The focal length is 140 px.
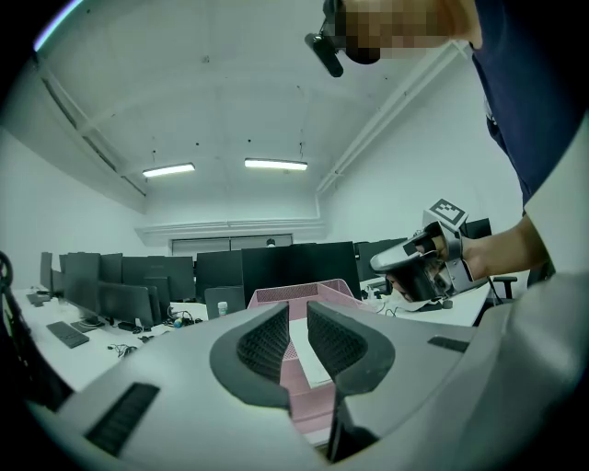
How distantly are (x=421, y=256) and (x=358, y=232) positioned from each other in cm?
278.7

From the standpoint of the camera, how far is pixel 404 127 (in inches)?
55.54

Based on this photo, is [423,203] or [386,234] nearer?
[423,203]

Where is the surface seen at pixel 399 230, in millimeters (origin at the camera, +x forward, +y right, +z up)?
(1819, 1578, 72)

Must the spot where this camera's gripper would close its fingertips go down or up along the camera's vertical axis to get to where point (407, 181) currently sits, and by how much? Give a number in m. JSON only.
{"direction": "up", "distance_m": 0.822}

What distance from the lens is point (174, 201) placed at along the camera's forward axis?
2.782 m

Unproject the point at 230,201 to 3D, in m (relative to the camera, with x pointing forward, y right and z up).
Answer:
(3.193, -1.604, 0.845)

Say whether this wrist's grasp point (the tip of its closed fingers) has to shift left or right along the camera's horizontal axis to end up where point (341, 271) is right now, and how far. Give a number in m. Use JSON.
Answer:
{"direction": "right", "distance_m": 0.200}

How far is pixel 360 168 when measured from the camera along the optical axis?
8.119 ft

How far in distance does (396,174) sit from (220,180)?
3679mm

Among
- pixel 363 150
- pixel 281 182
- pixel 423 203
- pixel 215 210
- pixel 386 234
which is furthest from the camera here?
pixel 281 182

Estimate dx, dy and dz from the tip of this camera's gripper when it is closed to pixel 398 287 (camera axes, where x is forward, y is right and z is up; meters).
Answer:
(0.090, 0.170, -0.037)

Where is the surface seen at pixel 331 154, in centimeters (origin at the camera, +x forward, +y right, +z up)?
(285.2, 82.3, 185.3)

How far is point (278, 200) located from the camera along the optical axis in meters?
3.515

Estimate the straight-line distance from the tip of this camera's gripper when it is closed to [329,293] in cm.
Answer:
31.0

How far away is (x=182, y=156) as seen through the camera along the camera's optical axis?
215.5 cm

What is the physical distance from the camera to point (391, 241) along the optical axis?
1.082 m

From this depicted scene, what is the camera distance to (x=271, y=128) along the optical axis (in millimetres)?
2079

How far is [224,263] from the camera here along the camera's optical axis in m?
0.845

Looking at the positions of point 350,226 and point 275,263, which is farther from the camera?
point 350,226

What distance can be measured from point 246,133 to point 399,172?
2.640m

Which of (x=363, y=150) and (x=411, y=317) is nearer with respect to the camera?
(x=411, y=317)

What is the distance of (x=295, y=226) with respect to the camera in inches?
139.07

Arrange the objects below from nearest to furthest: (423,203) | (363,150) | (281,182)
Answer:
(423,203), (363,150), (281,182)

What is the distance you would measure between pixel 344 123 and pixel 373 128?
0.708 m

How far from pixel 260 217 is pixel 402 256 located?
3.343 meters

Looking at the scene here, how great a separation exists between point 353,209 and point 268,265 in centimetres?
271.9
